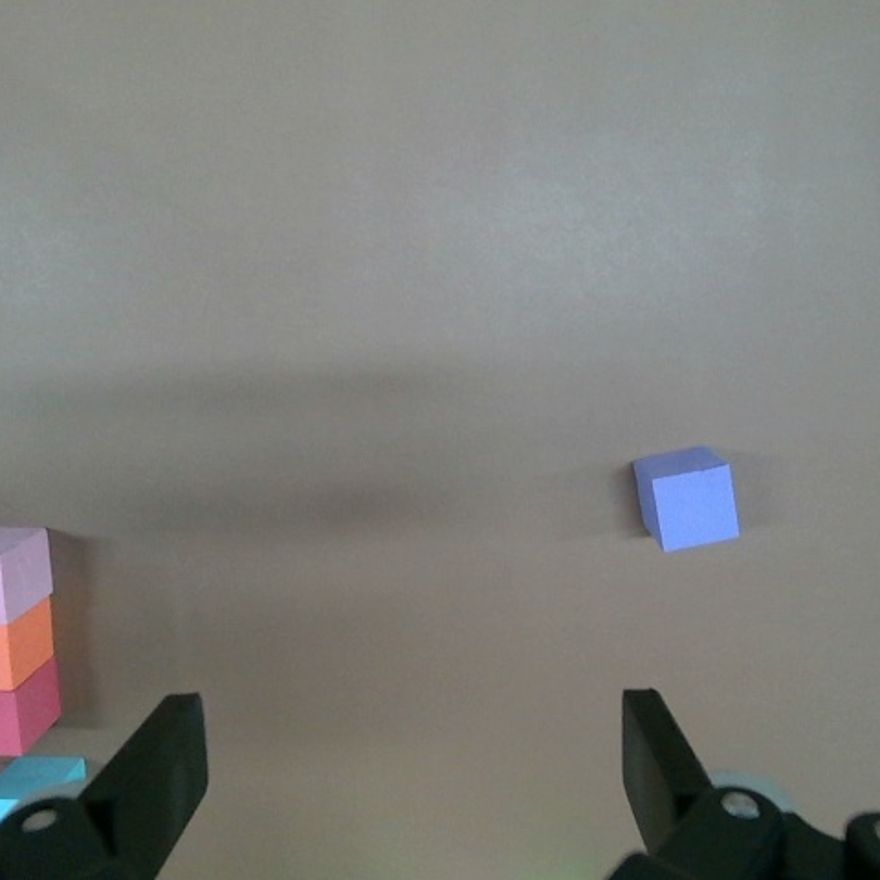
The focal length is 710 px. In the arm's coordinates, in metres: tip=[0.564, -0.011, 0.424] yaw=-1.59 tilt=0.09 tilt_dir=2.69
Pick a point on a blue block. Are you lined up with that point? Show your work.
Blue block: at (684, 486)
Spot straight below the gripper: (463, 414)
Gap right in the image ~ 0.166 m
Gap up in the image ~ -0.047 m
Image right, in the arm's axes = (cos(yaw), sin(yaw)) = (cos(-1.59), sin(-1.59)) = (-0.019, -1.000)
Image up, in the arm's axes = (-sin(yaw), cos(yaw)) = (1.000, -0.019)
Move = gap right * image right + gap up * image up = 0.166 * (-0.019, -1.000) + (-0.047) * (1.000, -0.019) = (-0.050, -0.165) m
New position = tip + move = (0.564, -0.011) + (-0.050, -0.165) = (0.514, -0.176) m
Distance to move = sqrt((-0.050)**2 + (-0.165)**2) = 0.172 m
Lined up (within 0.02 m)? 0.172 >= 0.02, so no
